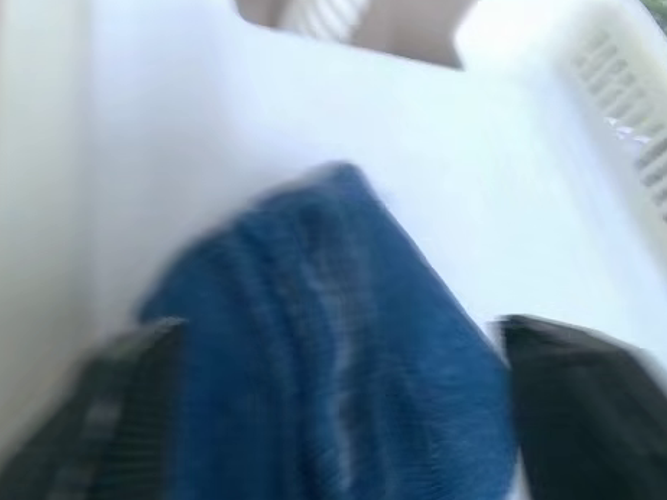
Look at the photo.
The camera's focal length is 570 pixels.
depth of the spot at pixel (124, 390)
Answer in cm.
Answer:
6.8cm.
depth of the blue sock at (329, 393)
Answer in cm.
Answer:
11.5cm.
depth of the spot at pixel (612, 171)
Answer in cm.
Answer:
26.9cm.
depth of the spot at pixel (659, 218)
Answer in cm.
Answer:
25.3cm.
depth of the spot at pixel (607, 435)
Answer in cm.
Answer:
6.9cm.
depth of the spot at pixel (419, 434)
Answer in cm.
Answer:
11.7cm.
